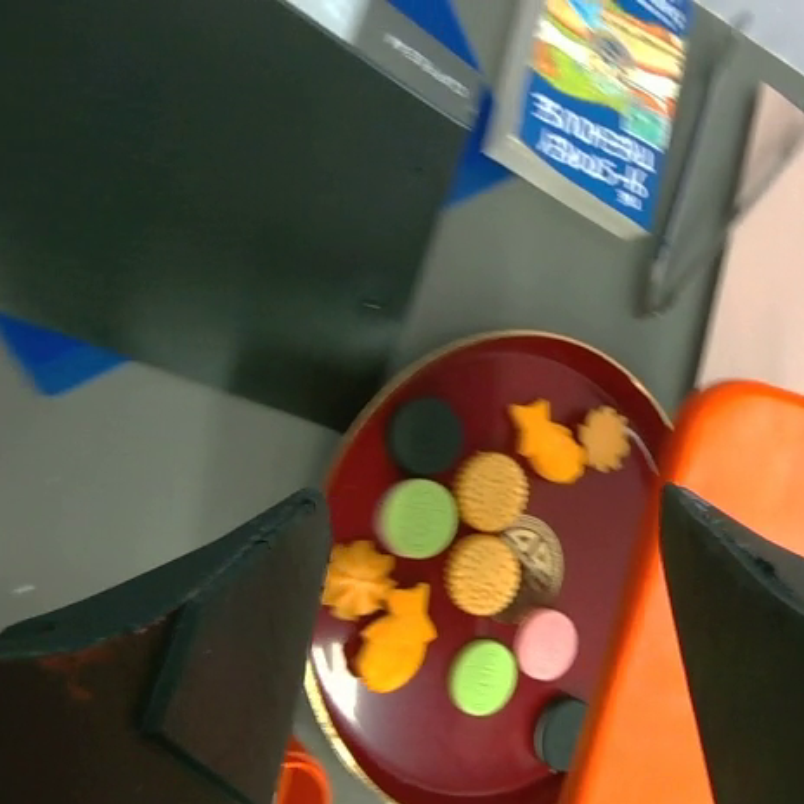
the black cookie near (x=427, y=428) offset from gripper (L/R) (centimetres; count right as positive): -3.7
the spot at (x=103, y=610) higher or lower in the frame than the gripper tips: lower
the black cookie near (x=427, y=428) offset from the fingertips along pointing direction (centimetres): 16.5
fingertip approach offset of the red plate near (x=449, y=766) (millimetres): 19
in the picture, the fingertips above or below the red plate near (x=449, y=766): above
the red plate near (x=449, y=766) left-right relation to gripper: left
